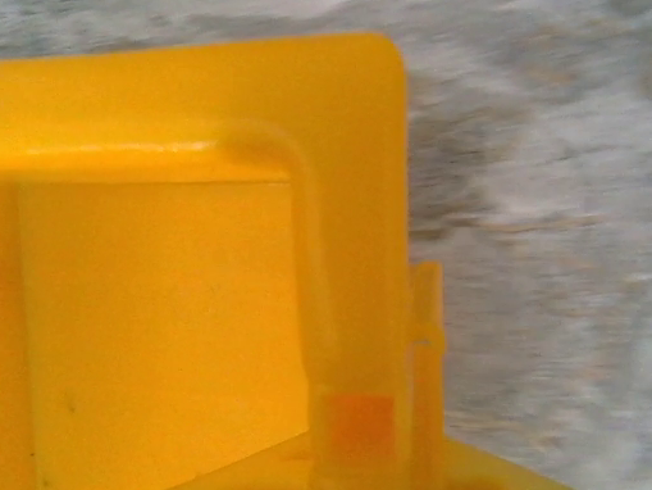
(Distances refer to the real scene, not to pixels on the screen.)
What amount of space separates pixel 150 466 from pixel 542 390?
0.113 m

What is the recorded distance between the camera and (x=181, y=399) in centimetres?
13.9

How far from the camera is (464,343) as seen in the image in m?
0.136

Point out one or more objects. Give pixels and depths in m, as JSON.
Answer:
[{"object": "orange bin", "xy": [173, 271], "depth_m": 0.134}]

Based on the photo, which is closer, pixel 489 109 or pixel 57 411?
pixel 489 109

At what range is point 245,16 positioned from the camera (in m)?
0.133

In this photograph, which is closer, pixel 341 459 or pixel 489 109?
pixel 341 459

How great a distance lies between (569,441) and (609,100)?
9.2 cm

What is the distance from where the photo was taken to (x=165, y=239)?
0.440ft

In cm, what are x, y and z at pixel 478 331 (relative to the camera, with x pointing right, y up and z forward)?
(4.2, -2.4, 13.4)

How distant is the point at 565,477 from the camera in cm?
13.6

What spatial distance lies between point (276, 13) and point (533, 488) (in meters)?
0.122

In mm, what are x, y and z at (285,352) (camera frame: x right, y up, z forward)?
(-11, -28, 131)

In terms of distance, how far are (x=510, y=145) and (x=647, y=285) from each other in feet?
0.167

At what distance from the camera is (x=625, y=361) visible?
12.8cm

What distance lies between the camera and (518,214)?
128 mm

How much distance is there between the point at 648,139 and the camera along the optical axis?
0.119m

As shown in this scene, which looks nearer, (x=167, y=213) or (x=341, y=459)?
(x=341, y=459)
